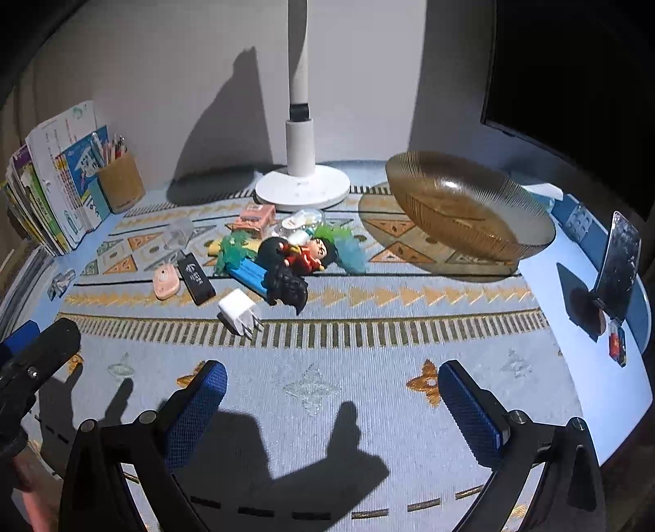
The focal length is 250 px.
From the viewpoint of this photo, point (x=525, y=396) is 17.2 cm away.
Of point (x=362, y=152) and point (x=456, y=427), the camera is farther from point (x=362, y=152).
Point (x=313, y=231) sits 28.3 cm from the camera.
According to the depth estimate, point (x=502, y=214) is 36.3 cm from the camera.
